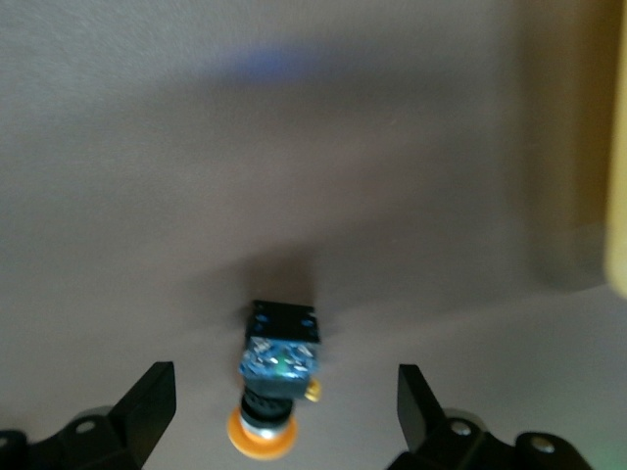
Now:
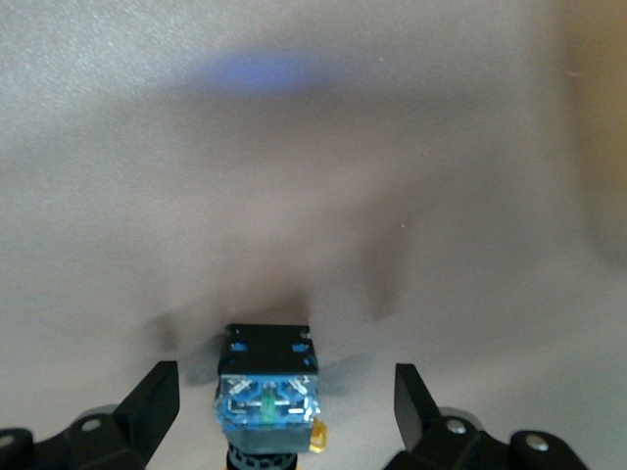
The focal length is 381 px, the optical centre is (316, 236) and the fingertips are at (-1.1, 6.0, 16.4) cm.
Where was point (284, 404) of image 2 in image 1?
[293, 363]
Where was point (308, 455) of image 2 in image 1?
[304, 403]
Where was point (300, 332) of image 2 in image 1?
[307, 311]
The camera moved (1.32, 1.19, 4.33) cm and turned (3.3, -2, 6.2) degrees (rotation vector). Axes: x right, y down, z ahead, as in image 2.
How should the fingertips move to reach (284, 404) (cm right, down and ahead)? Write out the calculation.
In image 1: (293, 363)
Lens distortion: small
Corrected for the turn = (293, 363) rotated by (-3.3, 2, -6.2) degrees = (321, 389)
Disparity in x = 321 - 284 = 37 px
Pixels from centre = 321 - 316 = 5 px
Depth = (focal length * move right - pixels from centre * move ahead) / disparity = (381 * 1.32 - 5 * 4.33) / 37 = (502.92 - 21.65) / 37 = 481.27 / 37 = 13.0 cm
Right of the camera = (x - centre x) * depth / focal length = (284 - 316) * 13.0 / 381 = -1.1 cm
Down from the camera = (y - centre y) * depth / focal length = (404 - 236) * 13.0 / 381 = 5.7 cm
From the fingertips = (right, down, depth) - fingertips = (-1.1, 5.7, 13.0) - (-1.1, 6.0, 16.4) = (0.0, -0.3, -3.4) cm
If I closed now, would that point be between the fingertips? maybe
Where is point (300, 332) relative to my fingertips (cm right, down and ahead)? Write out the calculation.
In image 1: (307, 311)
Lens distortion: small
Corrected for the turn = (307, 311) rotated by (-3.3, 2, -6.2) degrees = (330, 334)
Disparity in x = 330 - 300 = 30 px
Pixels from centre = 330 - 316 = 14 px
Depth = (focal length * move right - pixels from centre * move ahead) / disparity = (381 * 1.32 - 14 * 4.33) / 30 = (502.92 - 60.62) / 30 = 442.3 / 30 = 14.7 cm
Right of the camera = (x - centre x) * depth / focal length = (300 - 316) * 14.7 / 381 = -0.6 cm
Down from the camera = (y - centre y) * depth / focal length = (332 - 236) * 14.7 / 381 = 3.7 cm
From the fingertips = (right, down, depth) - fingertips = (-0.6, 3.7, 14.7) - (-1.1, 6.0, 16.4) = (0.5, -2.3, -1.7) cm
If I closed now, would that point be between the fingertips? no
